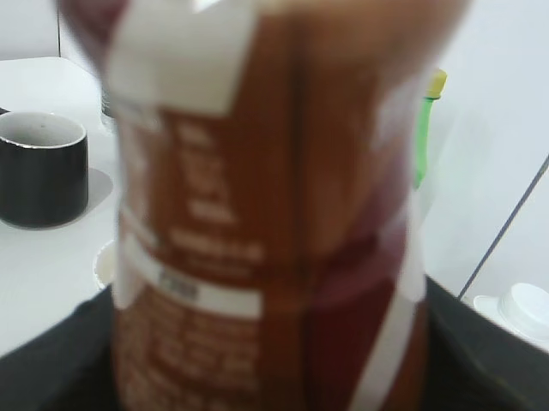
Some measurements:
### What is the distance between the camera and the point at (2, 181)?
It's 37.0 cm away.

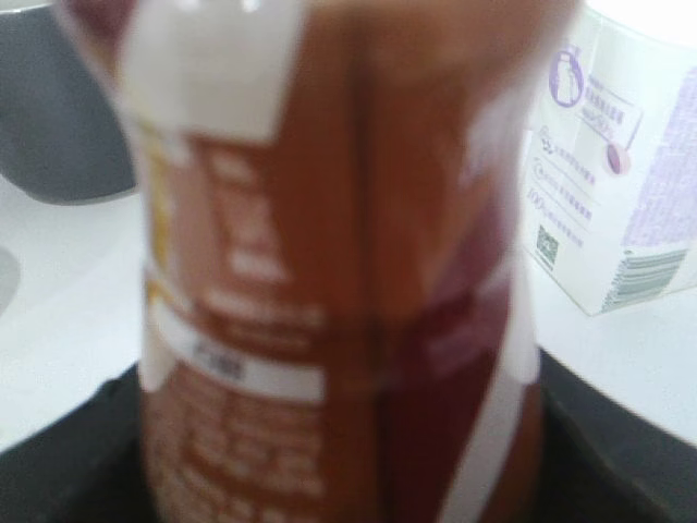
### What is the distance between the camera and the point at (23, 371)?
It's 15.1 cm away.

